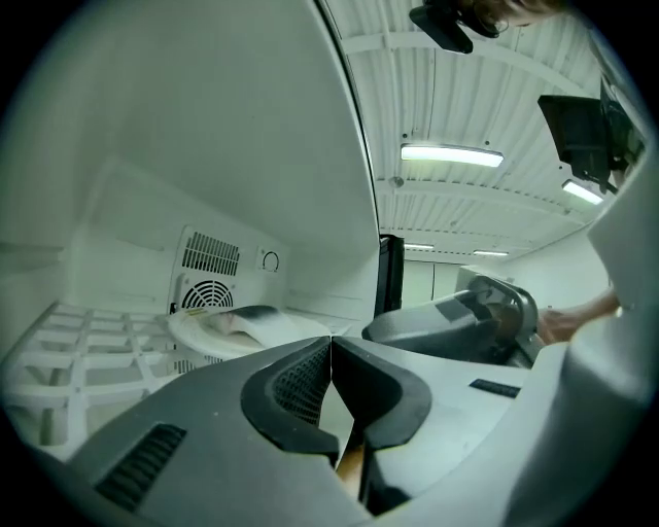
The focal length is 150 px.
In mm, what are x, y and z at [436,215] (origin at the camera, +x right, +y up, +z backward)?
(2351, 1026, -2938)

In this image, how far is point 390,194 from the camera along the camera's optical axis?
8.765 ft

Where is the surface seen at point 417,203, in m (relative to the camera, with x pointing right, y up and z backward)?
(1.781, 1.188, -2.764)

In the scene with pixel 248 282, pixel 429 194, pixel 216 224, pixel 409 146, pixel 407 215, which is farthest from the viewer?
pixel 407 215

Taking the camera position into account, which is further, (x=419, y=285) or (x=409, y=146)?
(x=419, y=285)

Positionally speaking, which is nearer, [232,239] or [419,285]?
[232,239]

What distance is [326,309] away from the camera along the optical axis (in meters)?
0.305

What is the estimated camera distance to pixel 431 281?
411.8 cm

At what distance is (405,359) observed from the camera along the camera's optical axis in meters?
0.065

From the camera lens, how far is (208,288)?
0.628ft

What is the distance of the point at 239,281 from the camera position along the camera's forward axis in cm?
24.5

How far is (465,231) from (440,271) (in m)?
1.445

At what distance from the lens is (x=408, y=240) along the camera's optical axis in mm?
3786

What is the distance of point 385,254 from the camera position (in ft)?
1.034

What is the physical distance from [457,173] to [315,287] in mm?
3092

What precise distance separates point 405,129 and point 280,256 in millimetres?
2170

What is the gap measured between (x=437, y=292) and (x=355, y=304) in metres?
4.980
